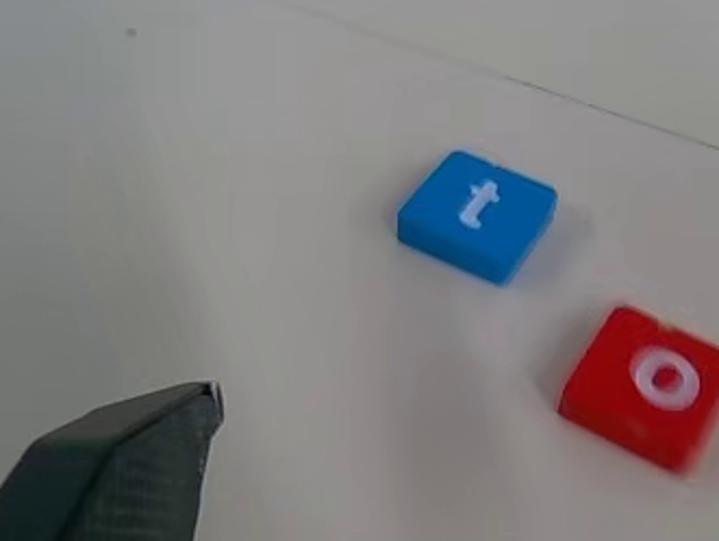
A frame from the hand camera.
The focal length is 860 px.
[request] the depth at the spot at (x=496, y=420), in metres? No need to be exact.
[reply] 0.20
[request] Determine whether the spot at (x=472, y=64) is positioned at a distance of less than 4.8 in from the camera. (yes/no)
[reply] No.
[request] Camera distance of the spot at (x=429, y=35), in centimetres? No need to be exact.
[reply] 31
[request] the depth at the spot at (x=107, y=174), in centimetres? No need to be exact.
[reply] 27
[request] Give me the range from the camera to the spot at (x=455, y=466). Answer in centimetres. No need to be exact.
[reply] 19
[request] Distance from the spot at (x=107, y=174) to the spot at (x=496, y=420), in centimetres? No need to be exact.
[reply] 14
